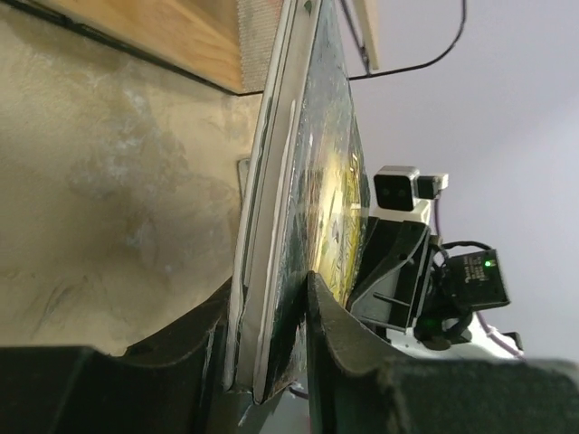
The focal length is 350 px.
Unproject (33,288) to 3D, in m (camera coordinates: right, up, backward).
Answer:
(-0.133, -0.035, -0.178)

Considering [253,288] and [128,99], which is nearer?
[253,288]

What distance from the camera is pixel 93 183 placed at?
21.7cm

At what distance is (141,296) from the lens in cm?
25.3

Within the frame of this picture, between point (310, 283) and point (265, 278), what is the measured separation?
0.114 ft

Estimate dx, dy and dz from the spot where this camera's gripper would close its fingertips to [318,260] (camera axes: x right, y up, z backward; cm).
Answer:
(1.8, 0.6, -0.7)

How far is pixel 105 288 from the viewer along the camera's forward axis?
0.728ft

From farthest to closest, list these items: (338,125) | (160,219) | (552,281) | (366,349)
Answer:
1. (552,281)
2. (160,219)
3. (338,125)
4. (366,349)

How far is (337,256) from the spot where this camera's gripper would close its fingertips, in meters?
0.06

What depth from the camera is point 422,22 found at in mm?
716

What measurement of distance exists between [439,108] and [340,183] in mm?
648

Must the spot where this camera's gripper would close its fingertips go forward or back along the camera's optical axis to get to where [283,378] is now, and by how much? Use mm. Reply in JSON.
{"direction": "back", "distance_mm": 35}

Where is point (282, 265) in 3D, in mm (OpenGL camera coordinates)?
(-4, -13, -98)

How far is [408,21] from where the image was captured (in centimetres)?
72.2

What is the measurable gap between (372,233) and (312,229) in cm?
22.1

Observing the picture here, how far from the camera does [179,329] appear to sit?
0.278 feet

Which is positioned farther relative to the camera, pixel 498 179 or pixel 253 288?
pixel 498 179

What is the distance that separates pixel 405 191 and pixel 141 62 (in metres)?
0.26

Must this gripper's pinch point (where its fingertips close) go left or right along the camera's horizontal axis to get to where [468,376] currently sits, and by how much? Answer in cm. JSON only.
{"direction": "right", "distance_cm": 2.4}

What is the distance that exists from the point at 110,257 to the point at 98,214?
0.095 feet

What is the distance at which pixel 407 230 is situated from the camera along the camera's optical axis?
0.32 m

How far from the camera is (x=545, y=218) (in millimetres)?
717

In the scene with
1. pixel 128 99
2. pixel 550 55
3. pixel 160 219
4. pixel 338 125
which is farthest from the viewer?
pixel 550 55

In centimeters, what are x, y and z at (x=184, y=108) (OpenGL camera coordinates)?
(-10.0, 10.0, -31.5)

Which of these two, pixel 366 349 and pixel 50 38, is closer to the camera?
pixel 366 349

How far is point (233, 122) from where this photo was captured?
0.41 metres

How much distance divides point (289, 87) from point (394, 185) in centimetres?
27.1
